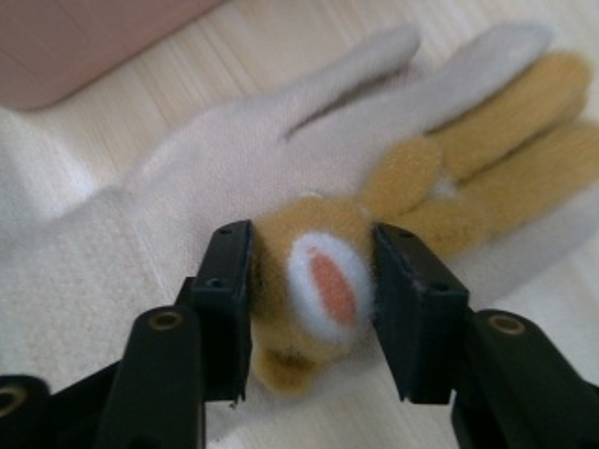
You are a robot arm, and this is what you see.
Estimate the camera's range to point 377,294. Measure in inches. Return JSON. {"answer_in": 3.6}
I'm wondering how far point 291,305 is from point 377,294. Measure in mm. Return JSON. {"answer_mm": 20}
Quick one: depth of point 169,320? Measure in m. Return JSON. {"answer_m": 0.069}
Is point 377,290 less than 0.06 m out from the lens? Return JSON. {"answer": false}
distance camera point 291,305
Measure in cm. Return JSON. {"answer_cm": 8.6}
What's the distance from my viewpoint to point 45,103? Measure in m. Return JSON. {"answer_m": 0.144}
